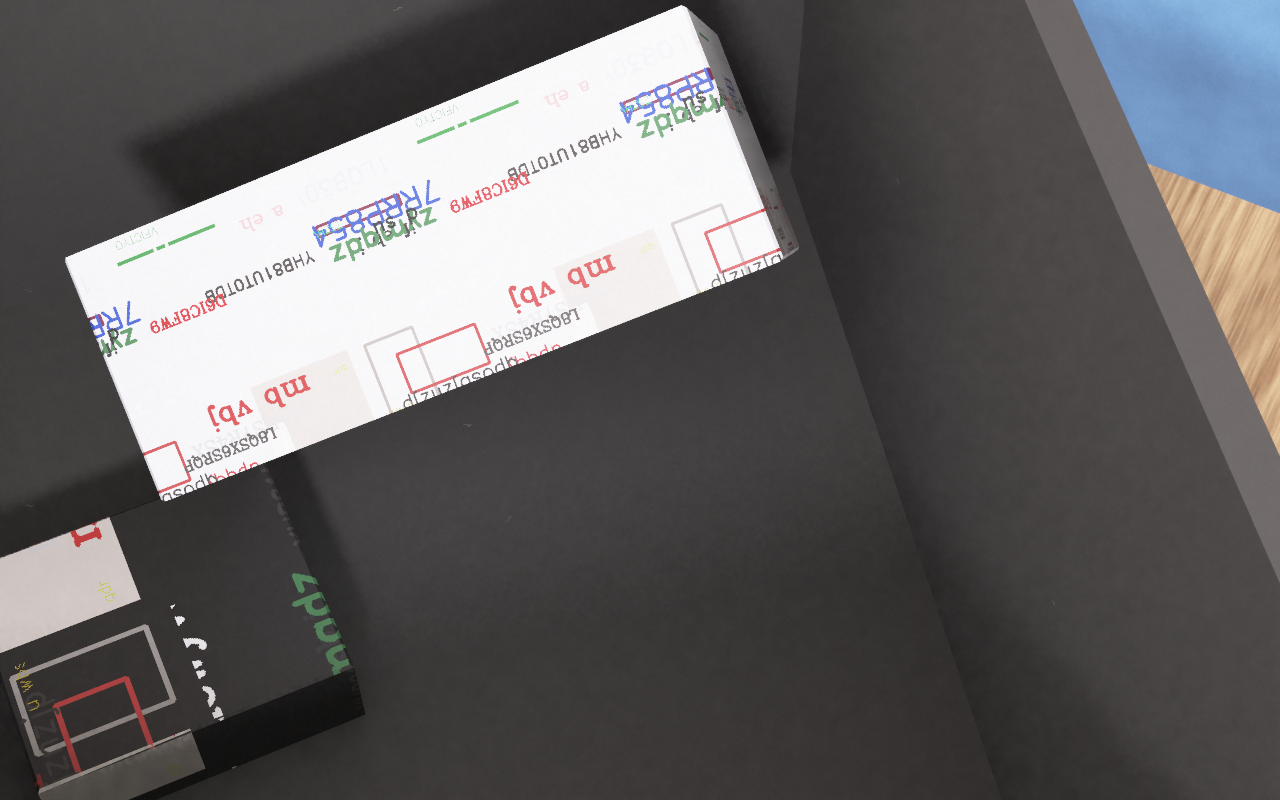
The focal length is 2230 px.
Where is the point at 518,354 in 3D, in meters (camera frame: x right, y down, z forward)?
(-0.028, -0.011, 0.520)

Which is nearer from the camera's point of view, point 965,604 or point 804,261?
point 965,604

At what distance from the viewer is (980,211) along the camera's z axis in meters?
0.51

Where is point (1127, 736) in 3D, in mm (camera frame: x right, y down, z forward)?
(103, 71, 470)

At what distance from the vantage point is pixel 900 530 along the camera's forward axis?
631 millimetres

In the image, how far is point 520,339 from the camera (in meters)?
0.52

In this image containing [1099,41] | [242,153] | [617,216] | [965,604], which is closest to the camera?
[617,216]

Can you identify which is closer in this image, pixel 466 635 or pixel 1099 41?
pixel 466 635

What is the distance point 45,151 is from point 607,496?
185mm

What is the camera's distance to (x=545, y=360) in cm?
66.5

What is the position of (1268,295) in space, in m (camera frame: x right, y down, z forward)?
(0.192, -0.032, 0.681)

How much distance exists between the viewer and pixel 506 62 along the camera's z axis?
0.64 m

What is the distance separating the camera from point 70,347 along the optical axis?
66.8 centimetres

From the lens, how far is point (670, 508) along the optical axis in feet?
2.08

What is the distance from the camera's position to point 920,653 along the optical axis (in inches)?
23.99

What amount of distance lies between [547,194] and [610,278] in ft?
0.08

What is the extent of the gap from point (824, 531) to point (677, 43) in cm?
17.6

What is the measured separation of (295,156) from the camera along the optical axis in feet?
2.13

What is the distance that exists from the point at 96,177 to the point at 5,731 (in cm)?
15.8

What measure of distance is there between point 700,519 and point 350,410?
14.1 cm

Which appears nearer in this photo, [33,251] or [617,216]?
[617,216]

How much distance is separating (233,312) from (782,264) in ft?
0.70

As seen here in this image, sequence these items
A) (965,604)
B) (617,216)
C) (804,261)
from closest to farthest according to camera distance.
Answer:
(617,216) < (965,604) < (804,261)
